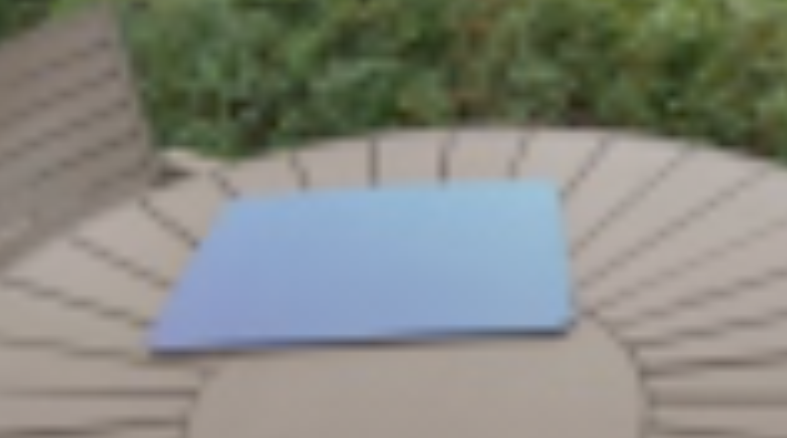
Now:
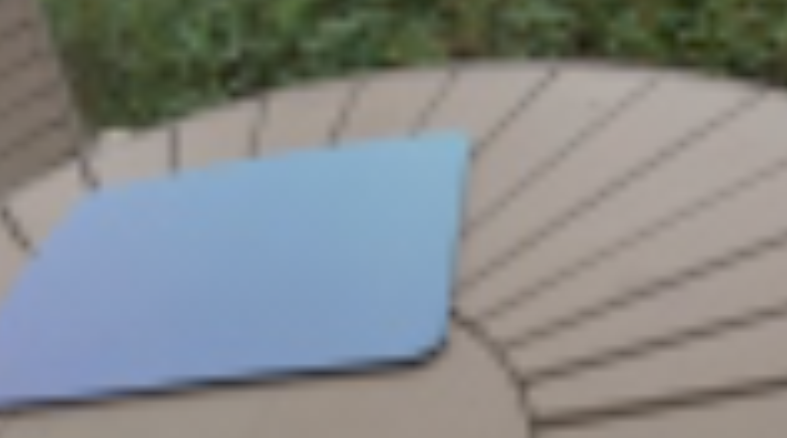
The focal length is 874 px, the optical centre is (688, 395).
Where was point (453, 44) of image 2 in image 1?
[457, 98]
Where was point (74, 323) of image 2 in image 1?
[265, 293]
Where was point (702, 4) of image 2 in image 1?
[690, 76]
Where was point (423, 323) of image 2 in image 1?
[553, 307]
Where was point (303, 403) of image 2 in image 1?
[480, 353]
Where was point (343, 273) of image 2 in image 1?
[488, 273]
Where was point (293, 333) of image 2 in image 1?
[462, 309]
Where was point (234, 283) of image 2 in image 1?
[400, 274]
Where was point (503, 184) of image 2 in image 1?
[590, 221]
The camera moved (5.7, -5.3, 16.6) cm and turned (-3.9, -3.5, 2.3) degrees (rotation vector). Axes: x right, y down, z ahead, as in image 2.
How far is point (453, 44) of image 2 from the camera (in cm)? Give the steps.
Match in image 1: (457, 98)
Lens distortion: too large to triangulate
Depth ≈ 184.2 cm
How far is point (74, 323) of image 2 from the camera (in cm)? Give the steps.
Match in image 1: (265, 293)
Lens distortion: too large to triangulate
Depth ≈ 33.7 cm
